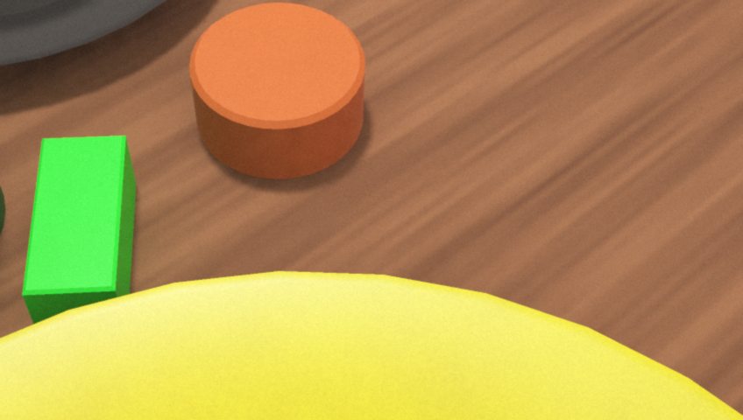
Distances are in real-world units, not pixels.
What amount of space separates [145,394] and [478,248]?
0.299ft

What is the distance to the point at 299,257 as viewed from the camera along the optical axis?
0.909ft

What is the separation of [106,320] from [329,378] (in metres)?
0.048

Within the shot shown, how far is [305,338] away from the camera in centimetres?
24.0

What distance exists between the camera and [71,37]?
0.298 metres

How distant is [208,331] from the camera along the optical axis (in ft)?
0.784

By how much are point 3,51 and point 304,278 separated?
112mm

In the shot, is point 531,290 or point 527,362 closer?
point 527,362

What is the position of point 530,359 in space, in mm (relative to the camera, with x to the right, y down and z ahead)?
(33, 31, 237)

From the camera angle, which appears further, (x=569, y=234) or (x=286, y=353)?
(x=569, y=234)

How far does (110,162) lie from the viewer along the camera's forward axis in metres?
0.267

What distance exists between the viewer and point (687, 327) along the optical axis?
0.269 meters

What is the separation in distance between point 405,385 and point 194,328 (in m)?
0.046

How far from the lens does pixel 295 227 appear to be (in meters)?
0.282

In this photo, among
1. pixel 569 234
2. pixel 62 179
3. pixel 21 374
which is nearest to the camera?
pixel 21 374

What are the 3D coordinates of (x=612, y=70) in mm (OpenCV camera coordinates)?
(68, -39, 319)

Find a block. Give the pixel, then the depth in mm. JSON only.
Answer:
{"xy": [80, 225], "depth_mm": 256}

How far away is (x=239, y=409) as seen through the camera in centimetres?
23.6
